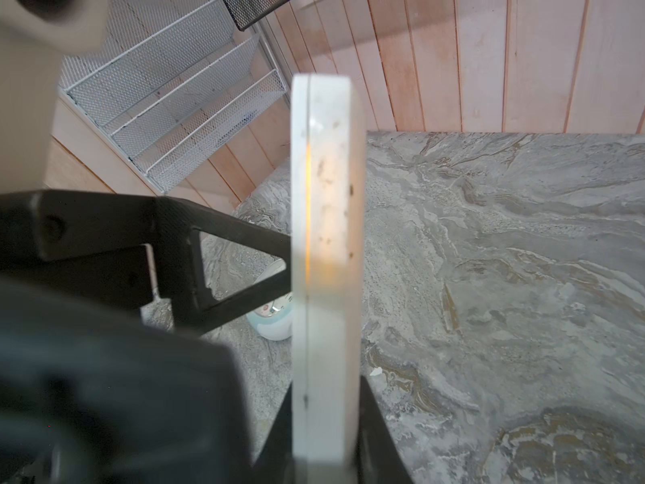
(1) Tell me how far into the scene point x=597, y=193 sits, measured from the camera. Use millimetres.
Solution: roughly 278 mm
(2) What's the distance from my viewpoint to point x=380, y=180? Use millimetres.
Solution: roughly 456 mm
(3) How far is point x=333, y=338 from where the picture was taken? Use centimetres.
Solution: roughly 5.7 cm
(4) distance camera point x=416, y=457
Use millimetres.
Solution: roughly 213 mm
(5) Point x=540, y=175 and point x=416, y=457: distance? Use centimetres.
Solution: roughly 32.2 cm
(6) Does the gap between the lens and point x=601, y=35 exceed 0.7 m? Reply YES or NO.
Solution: NO
